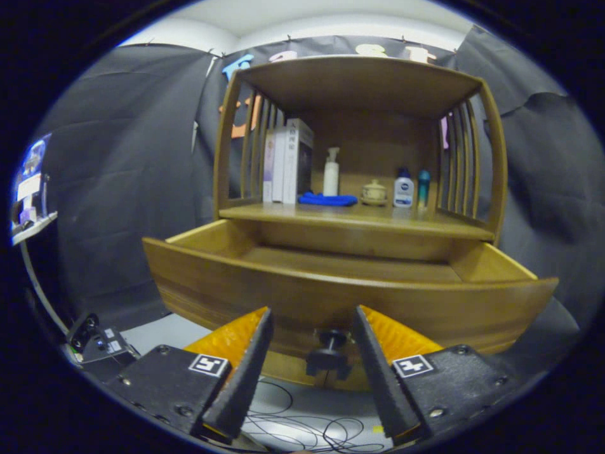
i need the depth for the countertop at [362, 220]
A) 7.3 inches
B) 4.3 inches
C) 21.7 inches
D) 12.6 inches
D
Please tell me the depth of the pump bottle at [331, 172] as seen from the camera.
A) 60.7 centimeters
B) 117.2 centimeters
A
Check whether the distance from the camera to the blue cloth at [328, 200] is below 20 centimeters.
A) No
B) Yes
A
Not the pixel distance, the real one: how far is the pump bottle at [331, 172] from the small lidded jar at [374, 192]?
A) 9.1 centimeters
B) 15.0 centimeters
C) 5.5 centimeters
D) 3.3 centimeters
B
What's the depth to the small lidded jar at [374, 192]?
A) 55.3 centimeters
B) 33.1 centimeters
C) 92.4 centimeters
A
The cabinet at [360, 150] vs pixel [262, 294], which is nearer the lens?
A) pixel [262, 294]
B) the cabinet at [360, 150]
A
